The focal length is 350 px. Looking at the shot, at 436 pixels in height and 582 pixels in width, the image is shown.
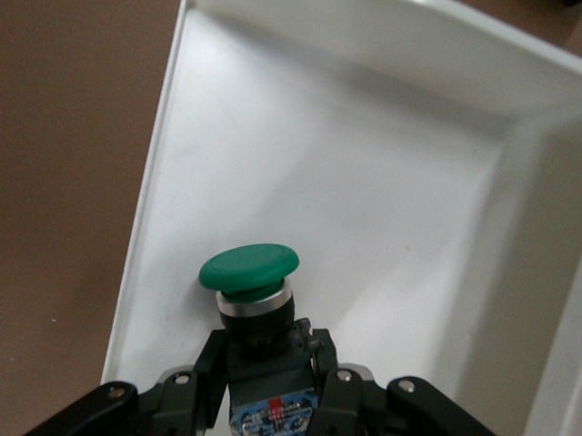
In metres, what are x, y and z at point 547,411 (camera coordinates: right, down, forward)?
(0.095, 0.072, 0.130)

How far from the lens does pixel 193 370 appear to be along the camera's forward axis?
12.3cm

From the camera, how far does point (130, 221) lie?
0.748ft

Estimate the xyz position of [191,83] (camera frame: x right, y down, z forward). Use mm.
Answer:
(-42, -57, 146)

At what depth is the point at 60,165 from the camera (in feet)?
0.699

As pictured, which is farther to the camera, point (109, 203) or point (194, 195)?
point (109, 203)

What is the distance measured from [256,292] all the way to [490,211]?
0.137m

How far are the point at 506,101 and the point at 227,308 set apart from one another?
159 millimetres

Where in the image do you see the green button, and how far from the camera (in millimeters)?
(249, 270), 126 millimeters

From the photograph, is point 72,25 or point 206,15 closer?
point 206,15

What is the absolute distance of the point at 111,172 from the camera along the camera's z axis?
22.0 centimetres

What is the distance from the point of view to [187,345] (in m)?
0.163

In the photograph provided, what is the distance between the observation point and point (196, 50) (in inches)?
5.68

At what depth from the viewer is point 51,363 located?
231 mm

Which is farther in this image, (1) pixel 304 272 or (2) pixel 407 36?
(1) pixel 304 272

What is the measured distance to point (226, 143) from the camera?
0.154 m
